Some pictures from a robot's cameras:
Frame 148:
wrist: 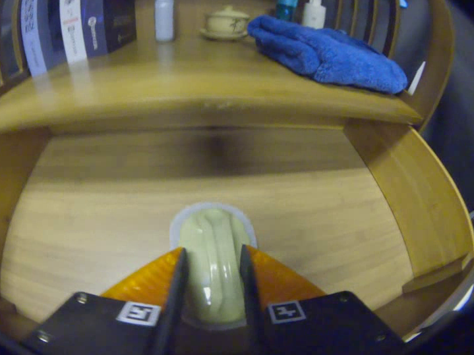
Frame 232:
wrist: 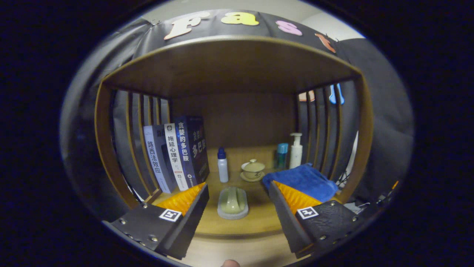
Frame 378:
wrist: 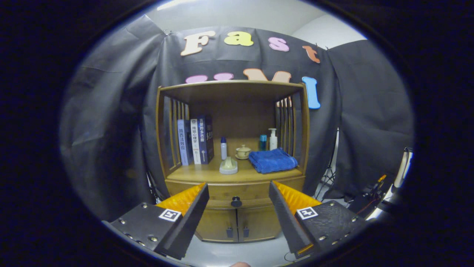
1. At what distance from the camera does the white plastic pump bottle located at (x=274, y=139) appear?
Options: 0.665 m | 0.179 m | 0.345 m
0.665 m
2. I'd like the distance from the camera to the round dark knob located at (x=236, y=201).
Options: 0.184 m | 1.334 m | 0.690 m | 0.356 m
0.356 m
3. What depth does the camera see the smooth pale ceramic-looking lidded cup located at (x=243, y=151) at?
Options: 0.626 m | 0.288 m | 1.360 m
0.626 m
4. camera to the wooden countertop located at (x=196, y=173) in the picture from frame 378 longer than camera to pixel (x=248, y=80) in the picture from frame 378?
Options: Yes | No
Yes
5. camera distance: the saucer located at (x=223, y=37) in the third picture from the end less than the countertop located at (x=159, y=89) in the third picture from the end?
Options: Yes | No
No
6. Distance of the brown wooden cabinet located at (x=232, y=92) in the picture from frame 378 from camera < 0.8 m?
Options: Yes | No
Yes
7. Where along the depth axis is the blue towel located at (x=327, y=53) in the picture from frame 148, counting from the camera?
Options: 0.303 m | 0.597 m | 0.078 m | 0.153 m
0.153 m
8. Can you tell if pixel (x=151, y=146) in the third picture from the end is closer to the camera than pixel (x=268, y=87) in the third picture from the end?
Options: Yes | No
No
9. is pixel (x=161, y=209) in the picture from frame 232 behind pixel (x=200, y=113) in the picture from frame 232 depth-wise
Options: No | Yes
No
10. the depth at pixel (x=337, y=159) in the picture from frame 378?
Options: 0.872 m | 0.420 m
0.872 m
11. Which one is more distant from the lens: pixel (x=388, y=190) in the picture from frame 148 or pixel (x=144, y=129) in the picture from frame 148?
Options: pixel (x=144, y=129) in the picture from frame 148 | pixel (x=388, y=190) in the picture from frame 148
pixel (x=144, y=129) in the picture from frame 148
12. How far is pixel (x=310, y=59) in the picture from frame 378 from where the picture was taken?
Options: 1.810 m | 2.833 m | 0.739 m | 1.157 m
0.739 m
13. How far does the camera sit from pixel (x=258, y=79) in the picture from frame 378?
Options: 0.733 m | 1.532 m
0.733 m
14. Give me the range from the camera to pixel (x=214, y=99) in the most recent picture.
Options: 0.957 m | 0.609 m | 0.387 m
0.609 m
